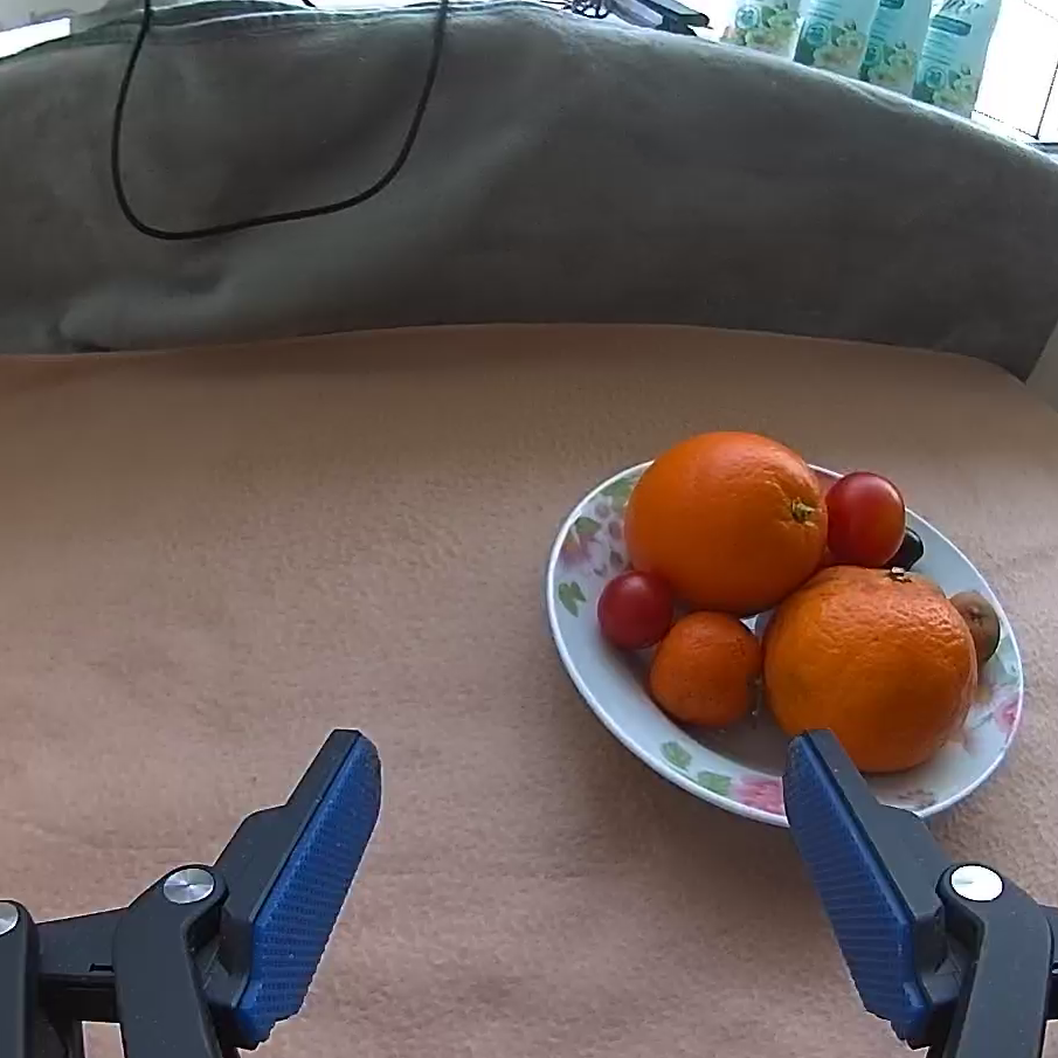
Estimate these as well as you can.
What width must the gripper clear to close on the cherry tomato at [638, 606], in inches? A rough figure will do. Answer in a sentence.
From the image, the width of the cherry tomato at [638, 606] is estimated at 1 in.
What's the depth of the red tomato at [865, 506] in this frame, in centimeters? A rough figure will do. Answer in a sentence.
The red tomato at [865, 506] is at a depth of 24 cm.
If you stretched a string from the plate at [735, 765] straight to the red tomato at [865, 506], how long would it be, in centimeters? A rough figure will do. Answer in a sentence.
The actual distance between the plate at [735, 765] and the red tomato at [865, 506] is close to 10 cm.
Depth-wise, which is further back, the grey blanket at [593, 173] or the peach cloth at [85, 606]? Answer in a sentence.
Measured from the camera, the farther of the grey blanket at [593, 173] and the peach cloth at [85, 606] is the grey blanket.
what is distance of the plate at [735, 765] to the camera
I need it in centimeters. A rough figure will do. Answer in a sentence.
The range from the camera to the plate at [735, 765] is 21 cm.
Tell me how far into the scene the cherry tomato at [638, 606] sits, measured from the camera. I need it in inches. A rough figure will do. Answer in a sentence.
In this image, the depth of the cherry tomato at [638, 606] is roughly 9 in.
